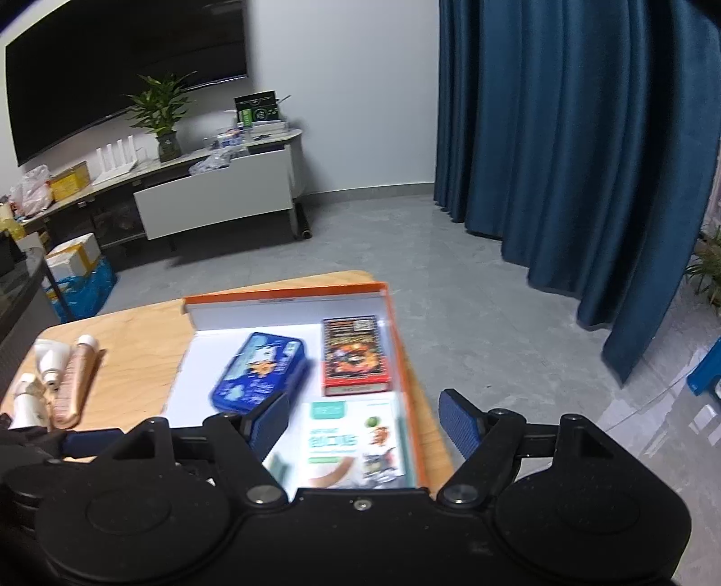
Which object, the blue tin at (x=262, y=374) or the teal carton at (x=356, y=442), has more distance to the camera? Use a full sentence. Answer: Between the blue tin at (x=262, y=374) and the teal carton at (x=356, y=442), the more distant from the lens is the blue tin.
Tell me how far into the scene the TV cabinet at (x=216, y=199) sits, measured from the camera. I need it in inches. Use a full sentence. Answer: Looking through the camera, the TV cabinet at (x=216, y=199) is about 43.8 in away.
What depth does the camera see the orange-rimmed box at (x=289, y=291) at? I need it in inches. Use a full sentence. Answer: The orange-rimmed box at (x=289, y=291) has a depth from the camera of 13.7 in.
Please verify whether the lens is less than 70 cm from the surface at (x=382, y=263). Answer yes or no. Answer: no
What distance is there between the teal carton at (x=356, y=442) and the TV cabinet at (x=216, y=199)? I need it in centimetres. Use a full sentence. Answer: The straight-line distance between the teal carton at (x=356, y=442) and the TV cabinet at (x=216, y=199) is 116.5 cm.
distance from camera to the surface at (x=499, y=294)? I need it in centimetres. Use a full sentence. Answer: From the viewpoint of this photo, the surface at (x=499, y=294) is 106.5 cm away.
